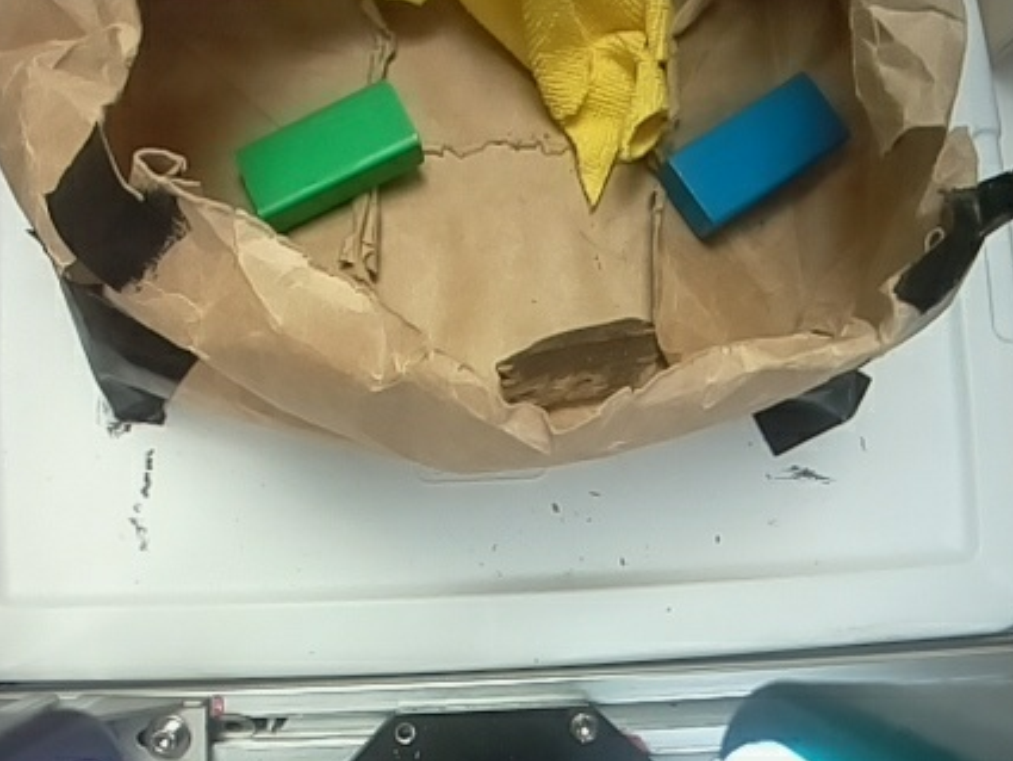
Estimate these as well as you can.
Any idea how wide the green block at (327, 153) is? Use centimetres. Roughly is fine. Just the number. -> 3
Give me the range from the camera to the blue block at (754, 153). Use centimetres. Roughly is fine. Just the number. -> 27
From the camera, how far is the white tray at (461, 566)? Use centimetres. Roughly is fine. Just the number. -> 28
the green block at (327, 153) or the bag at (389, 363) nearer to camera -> bag
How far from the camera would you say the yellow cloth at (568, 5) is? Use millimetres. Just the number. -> 252
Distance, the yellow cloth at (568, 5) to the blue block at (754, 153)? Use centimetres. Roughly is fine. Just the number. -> 8
